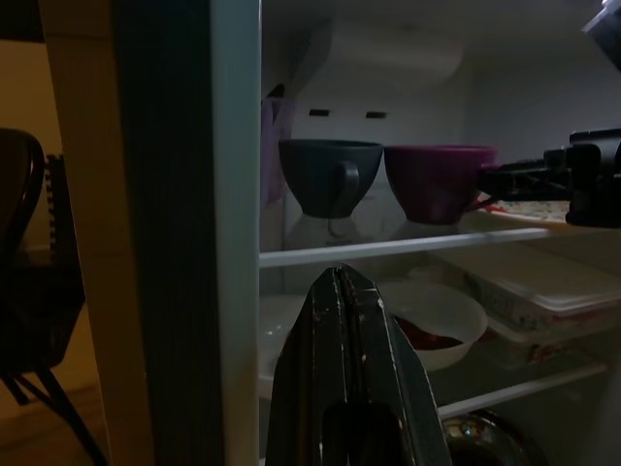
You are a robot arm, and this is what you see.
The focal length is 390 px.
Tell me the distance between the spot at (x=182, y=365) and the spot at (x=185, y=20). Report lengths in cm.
They're about 9.9cm apart.

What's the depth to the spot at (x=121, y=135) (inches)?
The camera is 4.0in from the spot at (x=121, y=135).

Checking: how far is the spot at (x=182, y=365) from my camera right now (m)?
That's 0.122m.

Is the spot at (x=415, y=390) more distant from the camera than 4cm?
yep

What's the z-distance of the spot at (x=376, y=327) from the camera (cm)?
7.5cm.

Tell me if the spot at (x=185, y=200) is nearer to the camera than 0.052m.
nope

